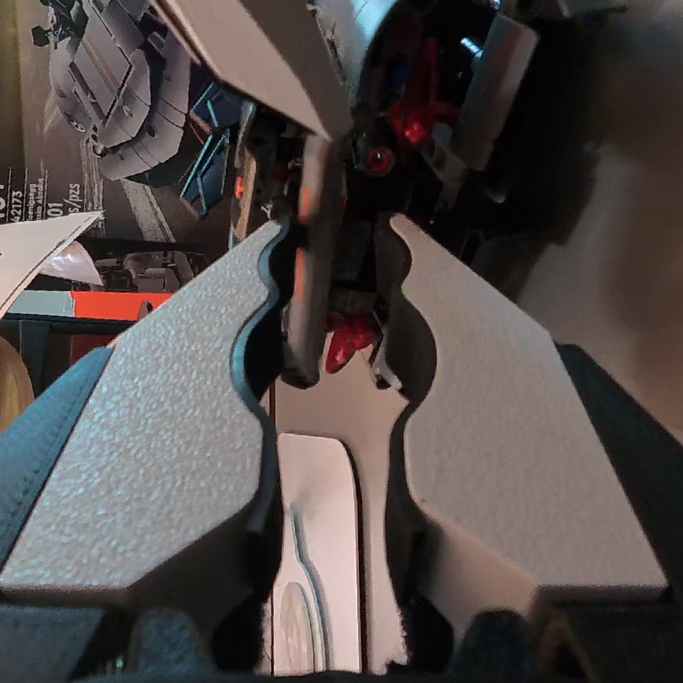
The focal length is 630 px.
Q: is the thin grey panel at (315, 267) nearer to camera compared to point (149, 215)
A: yes
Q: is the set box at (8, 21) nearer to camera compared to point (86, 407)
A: no
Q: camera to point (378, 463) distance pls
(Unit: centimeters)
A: 28.8
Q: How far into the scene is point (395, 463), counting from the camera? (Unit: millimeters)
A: 78
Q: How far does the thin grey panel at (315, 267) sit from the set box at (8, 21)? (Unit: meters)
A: 0.438
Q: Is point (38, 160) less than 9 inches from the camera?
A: no
